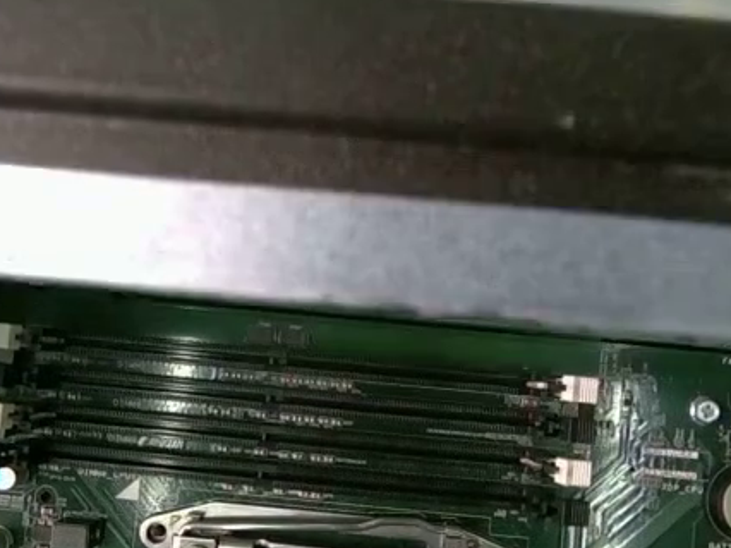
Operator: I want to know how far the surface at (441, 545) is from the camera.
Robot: 7.0 in from the camera.
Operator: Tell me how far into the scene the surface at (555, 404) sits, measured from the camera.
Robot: 6.9 in from the camera.
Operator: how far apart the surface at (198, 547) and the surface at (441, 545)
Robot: The distance is about 2.5 in.
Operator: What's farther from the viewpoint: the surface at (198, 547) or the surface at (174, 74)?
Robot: The surface at (198, 547) is the more distant one.
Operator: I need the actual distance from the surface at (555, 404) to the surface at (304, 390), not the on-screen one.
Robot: Straight line: 2.6 in.
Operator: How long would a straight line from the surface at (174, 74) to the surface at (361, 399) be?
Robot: My estimate is 5.9 in.
